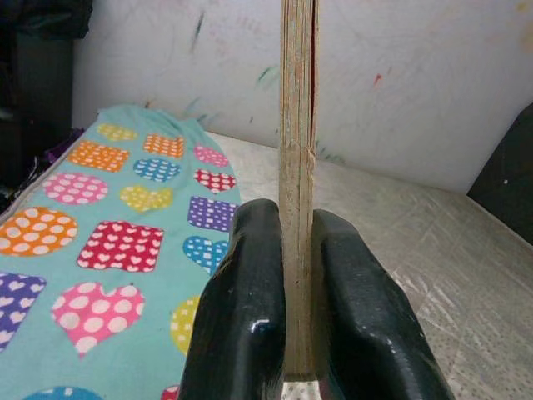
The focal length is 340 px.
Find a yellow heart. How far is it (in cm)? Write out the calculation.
Location: (141, 199)
Endpoints: (121, 198), (171, 198)
Apparent span = 171 - 121 = 50 px
Real span ≈ 11.8 cm
Depth = focal length * real span / apparent span = 340 * 11.8 / 50 = 80.2 cm
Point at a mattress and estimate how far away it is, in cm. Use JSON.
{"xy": [461, 267], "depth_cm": 103.2}
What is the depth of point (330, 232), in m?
0.08
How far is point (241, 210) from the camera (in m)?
0.10
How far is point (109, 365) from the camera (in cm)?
45.5
